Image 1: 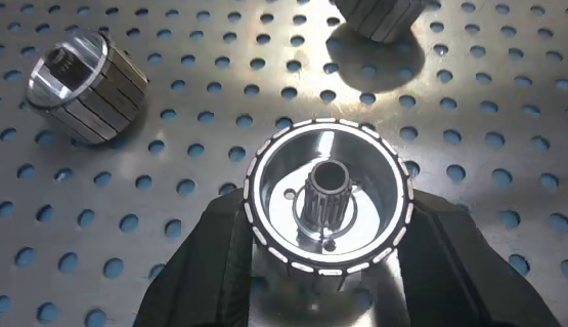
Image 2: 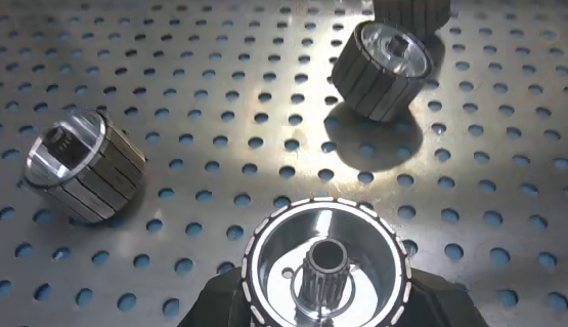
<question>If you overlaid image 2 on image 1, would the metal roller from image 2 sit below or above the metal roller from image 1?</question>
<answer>below</answer>
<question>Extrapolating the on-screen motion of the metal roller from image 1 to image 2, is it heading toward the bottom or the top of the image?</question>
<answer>the bottom</answer>
